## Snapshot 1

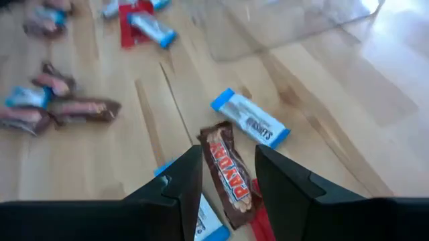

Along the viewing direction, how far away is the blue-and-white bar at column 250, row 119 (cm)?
23.0 centimetres.

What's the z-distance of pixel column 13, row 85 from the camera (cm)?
37.0 centimetres.

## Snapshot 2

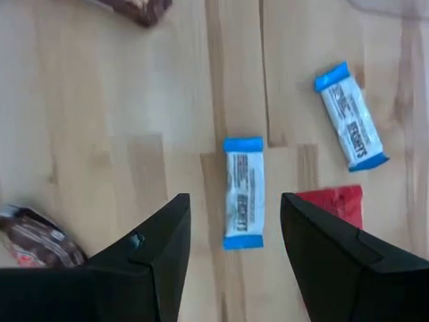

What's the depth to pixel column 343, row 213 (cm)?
25.6 centimetres.

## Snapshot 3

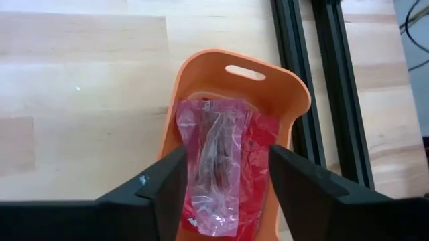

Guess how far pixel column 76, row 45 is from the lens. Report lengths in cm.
19.0 centimetres.

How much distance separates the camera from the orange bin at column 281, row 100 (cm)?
18.7 centimetres.

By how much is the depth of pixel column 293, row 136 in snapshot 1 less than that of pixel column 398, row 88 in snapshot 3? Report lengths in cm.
4.7 centimetres.

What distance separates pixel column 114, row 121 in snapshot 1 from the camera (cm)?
28.4 centimetres.

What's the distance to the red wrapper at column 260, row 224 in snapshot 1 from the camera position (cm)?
19.2 centimetres.

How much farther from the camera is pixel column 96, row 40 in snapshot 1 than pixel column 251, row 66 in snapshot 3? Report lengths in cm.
20.9 centimetres.

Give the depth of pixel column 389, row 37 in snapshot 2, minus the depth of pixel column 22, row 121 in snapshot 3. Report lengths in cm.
6.9 centimetres.

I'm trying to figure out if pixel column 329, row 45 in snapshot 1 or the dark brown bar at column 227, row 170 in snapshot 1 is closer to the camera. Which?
The dark brown bar at column 227, row 170 in snapshot 1.

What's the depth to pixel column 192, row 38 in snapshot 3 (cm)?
21.7 centimetres.

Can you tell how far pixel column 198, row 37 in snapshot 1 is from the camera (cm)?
32.1 centimetres.

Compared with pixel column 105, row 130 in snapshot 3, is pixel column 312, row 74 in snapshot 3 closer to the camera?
No.

